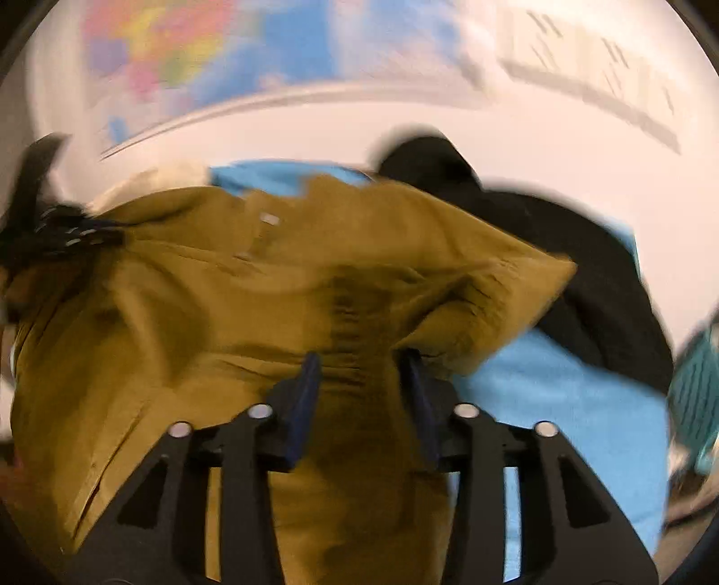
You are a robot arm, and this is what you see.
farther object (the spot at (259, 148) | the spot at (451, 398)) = spot at (259, 148)
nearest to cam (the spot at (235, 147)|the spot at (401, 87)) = spot at (401, 87)
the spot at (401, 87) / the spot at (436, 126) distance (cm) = 5.5
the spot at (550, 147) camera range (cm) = 19.8
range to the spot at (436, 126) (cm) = 23.7
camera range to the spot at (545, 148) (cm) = 20.1
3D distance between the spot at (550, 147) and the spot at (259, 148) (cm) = 36.6
